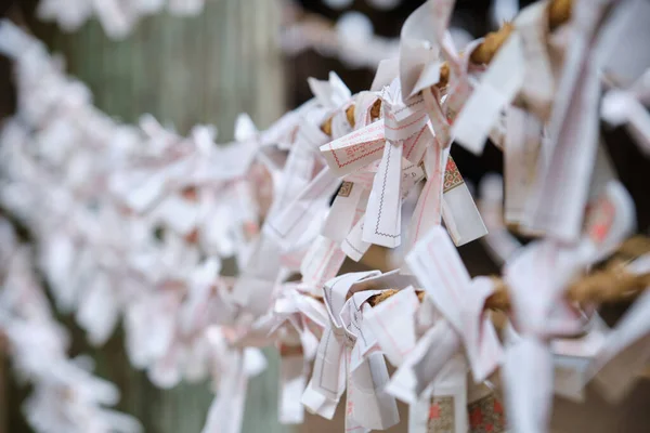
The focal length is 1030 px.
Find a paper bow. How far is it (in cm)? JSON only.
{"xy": [350, 359], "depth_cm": 65.0}
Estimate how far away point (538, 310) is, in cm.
49.8
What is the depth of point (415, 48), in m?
0.590
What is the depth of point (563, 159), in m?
0.504
